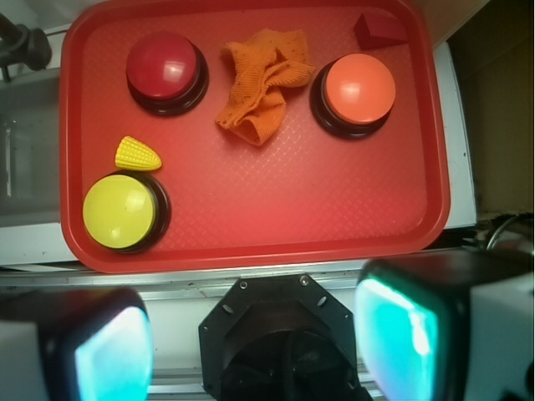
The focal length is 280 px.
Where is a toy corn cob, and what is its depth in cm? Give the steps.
Location: (136, 155)
Edge pixels: (116, 152), (159, 156)
Span in pixels = √((159 - 116)² + (156 - 152)²) = 43 px
Physical span ≈ 4.1 cm
Depth = focal length · physical span / span in pixels = 280 · 4.1 / 43 = 26.7 cm
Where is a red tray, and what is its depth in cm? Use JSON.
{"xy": [292, 210], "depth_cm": 29.5}
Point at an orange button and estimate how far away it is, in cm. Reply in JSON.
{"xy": [359, 87], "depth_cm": 26.0}
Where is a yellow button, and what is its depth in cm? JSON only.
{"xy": [119, 211], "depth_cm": 24.8}
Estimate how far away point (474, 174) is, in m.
0.304
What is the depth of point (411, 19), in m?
0.290
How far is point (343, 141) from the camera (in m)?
0.299
